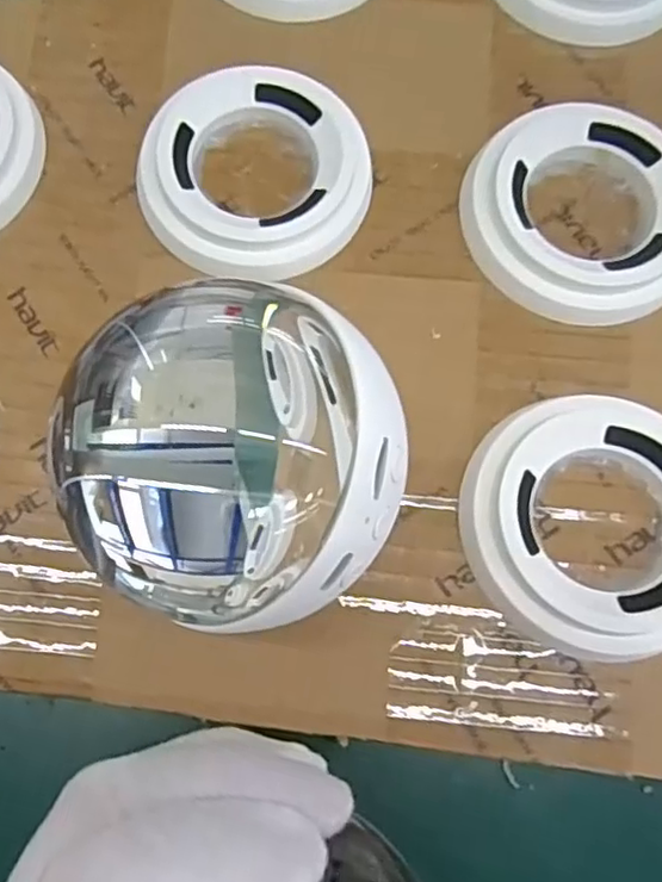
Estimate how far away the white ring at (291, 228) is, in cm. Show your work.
Endpoints: (136, 172), (373, 172)
Actual span ≈ 7.4 cm
Apparent span = 373 − 136 = 237 px
Focal length ≈ 740 px
Distance from the camera = focal length × actual span / apparent span = 740 × 7.4 / 237 = 23.1 cm
